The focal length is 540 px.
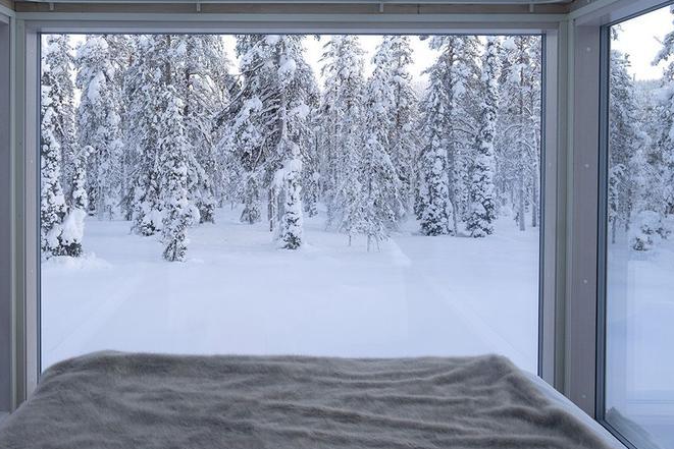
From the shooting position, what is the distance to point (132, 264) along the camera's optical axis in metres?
3.59

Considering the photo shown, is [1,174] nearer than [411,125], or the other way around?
[1,174]

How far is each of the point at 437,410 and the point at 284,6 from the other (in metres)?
2.22

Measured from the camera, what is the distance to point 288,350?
3729mm

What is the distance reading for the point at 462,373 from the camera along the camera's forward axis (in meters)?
2.35

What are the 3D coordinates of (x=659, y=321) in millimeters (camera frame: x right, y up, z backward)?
(1509, -436, -2851)

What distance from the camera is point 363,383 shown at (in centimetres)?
224

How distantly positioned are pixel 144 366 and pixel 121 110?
1856mm

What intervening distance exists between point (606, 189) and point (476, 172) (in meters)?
0.75

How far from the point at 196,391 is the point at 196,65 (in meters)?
2.24

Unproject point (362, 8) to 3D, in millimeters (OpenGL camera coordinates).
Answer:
(141, 1243, -3013)

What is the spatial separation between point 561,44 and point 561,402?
1.97m

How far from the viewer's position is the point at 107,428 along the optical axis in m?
1.82

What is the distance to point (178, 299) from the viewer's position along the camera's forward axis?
3670mm

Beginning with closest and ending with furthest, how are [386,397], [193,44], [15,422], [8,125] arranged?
1. [15,422]
2. [386,397]
3. [8,125]
4. [193,44]

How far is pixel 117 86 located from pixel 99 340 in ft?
5.53

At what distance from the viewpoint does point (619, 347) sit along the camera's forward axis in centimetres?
316

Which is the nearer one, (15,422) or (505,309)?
(15,422)

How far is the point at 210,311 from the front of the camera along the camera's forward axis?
3.71 m

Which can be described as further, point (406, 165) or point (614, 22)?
point (406, 165)

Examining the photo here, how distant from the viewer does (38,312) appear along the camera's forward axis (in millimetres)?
3231

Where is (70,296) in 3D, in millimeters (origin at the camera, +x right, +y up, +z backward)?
(-1729, -463, -3428)

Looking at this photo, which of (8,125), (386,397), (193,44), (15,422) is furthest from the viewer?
(193,44)
